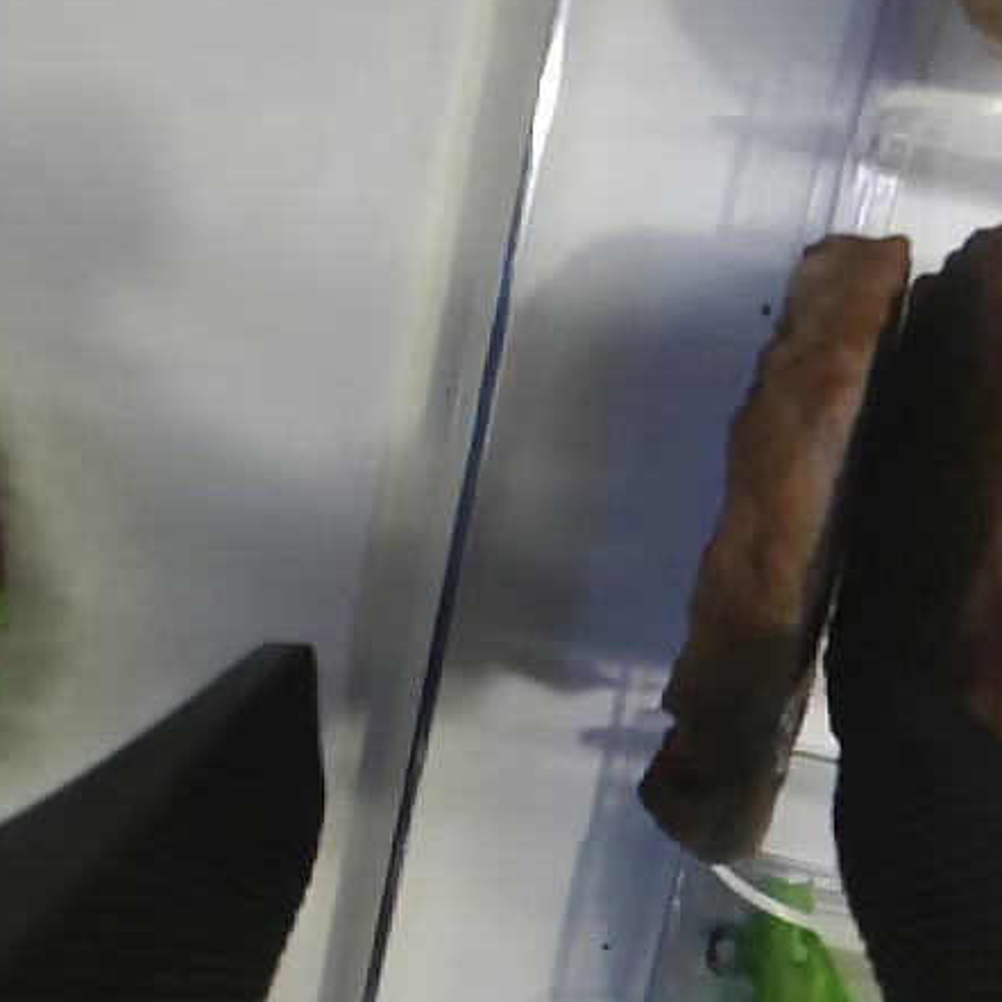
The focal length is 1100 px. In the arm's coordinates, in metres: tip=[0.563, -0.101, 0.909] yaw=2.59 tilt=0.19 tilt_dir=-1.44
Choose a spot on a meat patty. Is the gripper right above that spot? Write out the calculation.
Meat patty: at (737, 690)
Where the gripper would land: (649, 493)
Error right in the picture ~ 0.016 m
Error up in the picture ~ -0.002 m
Picture right, in the arm's axes = (cos(yaw), sin(yaw)) = (cos(2.59), sin(2.59)) = (-0.852, 0.524)
Picture up, in the arm's axes = (-sin(yaw), cos(yaw)) = (-0.524, -0.852)
Move = error right * picture right + error up * picture up = 0.016 * (-0.852, 0.524) + (-0.002) * (-0.524, -0.852) = (-0.013, 0.010) m
New position = tip + move = (0.563, -0.101) + (-0.013, 0.010) = (0.550, -0.091) m
Length of the move = sqrt((-0.013)**2 + 0.010**2) = 0.016 m
Lined up (within 0.02 m)? 0.016 < 0.02, so yes
